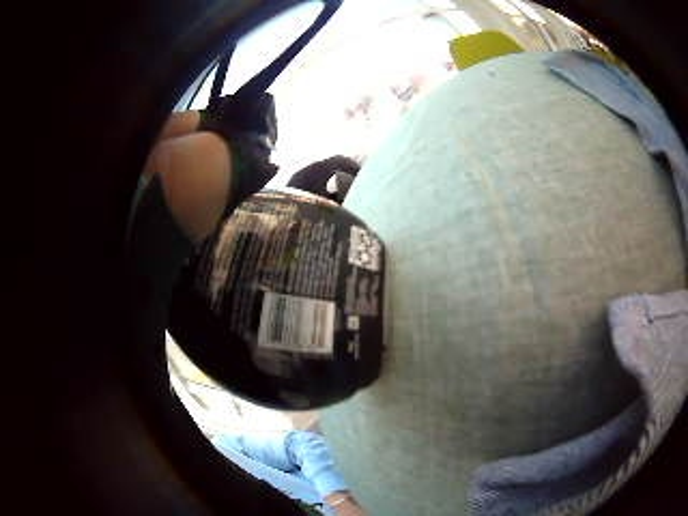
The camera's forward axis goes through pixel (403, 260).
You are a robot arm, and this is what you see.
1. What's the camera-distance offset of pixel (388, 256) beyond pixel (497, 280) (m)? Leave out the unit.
0.075
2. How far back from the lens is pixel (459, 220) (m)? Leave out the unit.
0.107
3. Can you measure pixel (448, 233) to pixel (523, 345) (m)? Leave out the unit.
0.079
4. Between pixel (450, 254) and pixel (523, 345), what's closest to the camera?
pixel (523, 345)
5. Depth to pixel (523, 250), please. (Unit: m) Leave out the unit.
0.073
